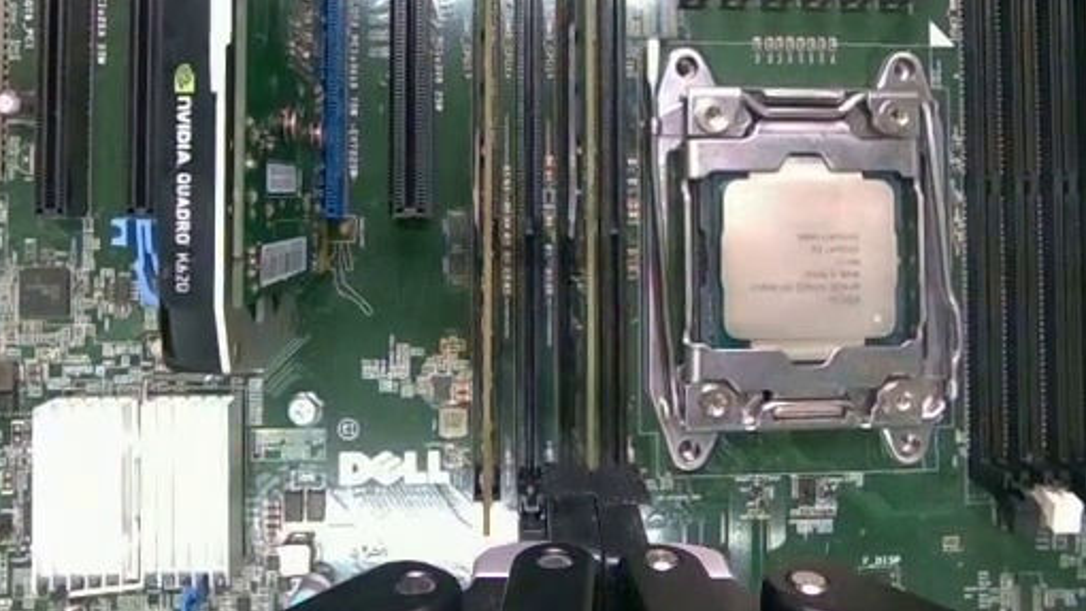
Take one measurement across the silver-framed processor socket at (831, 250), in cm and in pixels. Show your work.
Physical span ~ 7.6 cm
Edges: (644, 256), (950, 247)
Span in the image = sqrt((950 - 644)**2 + (256 - 247)**2) = 306 px
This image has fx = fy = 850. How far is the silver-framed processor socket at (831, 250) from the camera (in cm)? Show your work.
Distance from the camera = focal length * physical span / span in the image = 850 * 7.6 / 306 = 21.1 cm
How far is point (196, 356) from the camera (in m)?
0.136
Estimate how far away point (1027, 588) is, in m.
0.211
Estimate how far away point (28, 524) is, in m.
0.197
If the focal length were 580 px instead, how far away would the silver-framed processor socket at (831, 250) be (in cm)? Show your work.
Distance from the camera = focal length * physical span / span in the image = 580 * 7.6 / 306 = 14.4 cm
